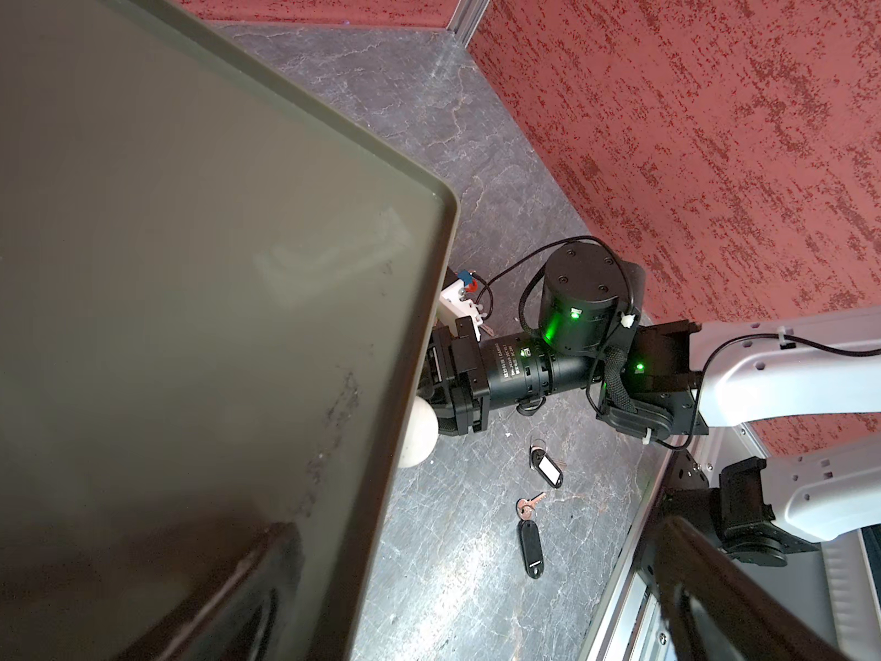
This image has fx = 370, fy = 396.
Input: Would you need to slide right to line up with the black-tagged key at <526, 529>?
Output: yes
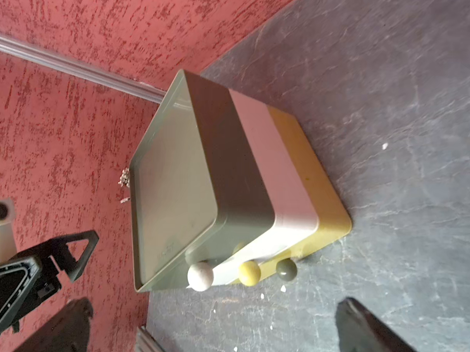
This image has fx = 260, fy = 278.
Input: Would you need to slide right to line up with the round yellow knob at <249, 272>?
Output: yes
